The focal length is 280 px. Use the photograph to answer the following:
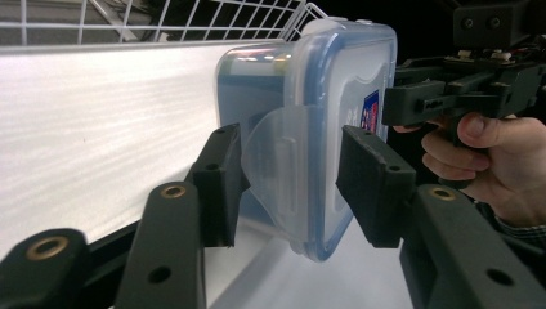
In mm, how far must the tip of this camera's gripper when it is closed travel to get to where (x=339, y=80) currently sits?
40

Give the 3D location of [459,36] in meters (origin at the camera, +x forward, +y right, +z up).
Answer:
(0.223, 0.149, 0.095)

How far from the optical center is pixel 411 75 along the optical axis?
0.22 metres

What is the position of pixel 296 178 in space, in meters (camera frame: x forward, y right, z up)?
(0.123, 0.010, -0.010)

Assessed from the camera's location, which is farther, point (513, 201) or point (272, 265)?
point (272, 265)

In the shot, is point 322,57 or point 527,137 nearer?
point 322,57

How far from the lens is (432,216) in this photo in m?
0.06

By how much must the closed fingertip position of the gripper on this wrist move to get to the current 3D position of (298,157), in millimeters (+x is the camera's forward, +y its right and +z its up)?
(6, 1, 1)

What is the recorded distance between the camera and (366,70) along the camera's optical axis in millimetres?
155

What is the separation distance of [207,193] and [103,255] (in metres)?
0.03

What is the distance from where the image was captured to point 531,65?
186 mm

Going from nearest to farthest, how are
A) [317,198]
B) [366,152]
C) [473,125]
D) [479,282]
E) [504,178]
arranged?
[479,282] → [366,152] → [317,198] → [473,125] → [504,178]

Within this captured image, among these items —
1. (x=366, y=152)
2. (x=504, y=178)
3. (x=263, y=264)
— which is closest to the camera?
(x=366, y=152)

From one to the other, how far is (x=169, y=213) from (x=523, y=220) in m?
0.33

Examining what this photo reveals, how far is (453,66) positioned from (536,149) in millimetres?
84

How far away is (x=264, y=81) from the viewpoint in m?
0.13

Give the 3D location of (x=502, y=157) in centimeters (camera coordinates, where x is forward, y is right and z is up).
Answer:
(21.7, 17.9, -0.2)

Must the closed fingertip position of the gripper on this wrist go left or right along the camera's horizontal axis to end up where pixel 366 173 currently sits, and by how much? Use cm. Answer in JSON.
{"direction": "right", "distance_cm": 1.9}

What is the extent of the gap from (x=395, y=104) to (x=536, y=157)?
0.421ft

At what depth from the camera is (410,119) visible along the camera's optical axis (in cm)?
17.4

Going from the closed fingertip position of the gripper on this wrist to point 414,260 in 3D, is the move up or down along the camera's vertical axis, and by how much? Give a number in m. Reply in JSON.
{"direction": "down", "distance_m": 0.026}

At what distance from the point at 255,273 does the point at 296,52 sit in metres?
0.31

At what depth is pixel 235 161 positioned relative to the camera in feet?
0.33

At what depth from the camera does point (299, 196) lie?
5.06 inches

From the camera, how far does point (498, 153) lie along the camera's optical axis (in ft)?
0.71

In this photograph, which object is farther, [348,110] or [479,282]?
[348,110]

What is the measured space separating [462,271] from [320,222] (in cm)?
8.7
